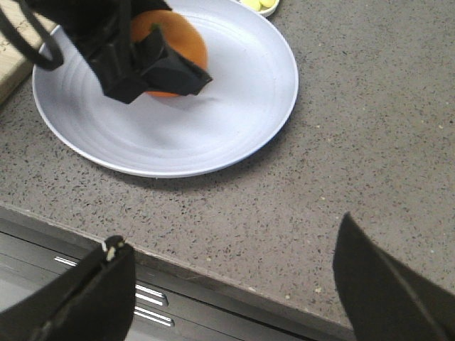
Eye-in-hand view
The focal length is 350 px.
gripper-frame in-plane fingertip move to the wooden cutting board at (15, 67)	19.2 centimetres left; 4.0 centimetres up
the wooden cutting board at (15, 67) approach depth from the fingertips	22.6 centimetres
